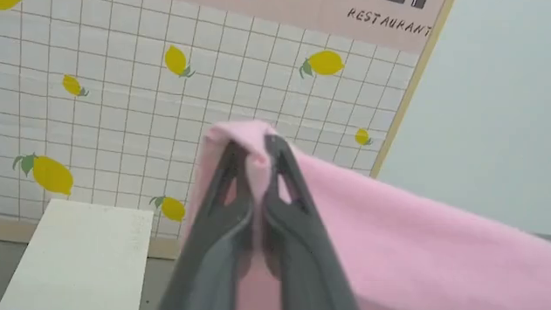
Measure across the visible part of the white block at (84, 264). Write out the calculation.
True size ≈ 22.1 cm
Opposite edges: (22, 256), (144, 272)
Size in the image = √((144 − 22)² + (272 − 256)²) = 123 px
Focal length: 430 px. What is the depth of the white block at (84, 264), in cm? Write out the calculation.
Distance from the camera = focal length × true size / size in the image = 430 × 22.1 / 123 = 77.3 cm
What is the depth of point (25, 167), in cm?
86.7
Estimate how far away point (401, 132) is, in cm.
111.8
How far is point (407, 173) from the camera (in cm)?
118.5
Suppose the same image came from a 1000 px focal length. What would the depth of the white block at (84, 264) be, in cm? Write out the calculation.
Distance from the camera = focal length × true size / size in the image = 1000 × 22.1 / 123 = 179.7 cm
